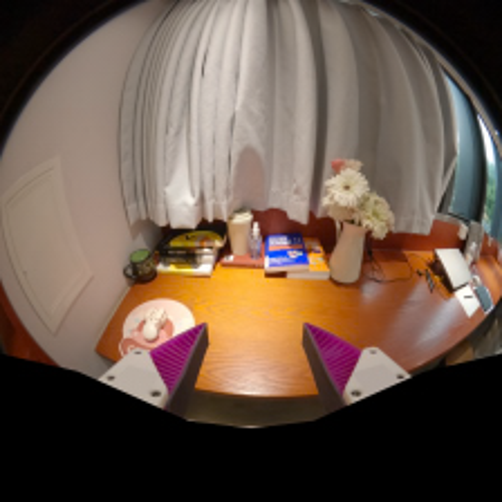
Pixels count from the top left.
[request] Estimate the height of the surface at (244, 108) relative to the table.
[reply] It's 0.525m up.
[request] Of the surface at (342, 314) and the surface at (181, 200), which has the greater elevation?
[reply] It's the surface at (181, 200).
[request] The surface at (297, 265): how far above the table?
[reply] It's 0.057m up.
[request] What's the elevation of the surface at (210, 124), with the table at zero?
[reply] It's 0.483m up.
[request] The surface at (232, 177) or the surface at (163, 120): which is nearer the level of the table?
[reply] It's the surface at (232, 177).
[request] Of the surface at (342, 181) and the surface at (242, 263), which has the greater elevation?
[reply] The surface at (342, 181) is higher.
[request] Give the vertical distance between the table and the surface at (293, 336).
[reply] Its height is 0.000m.
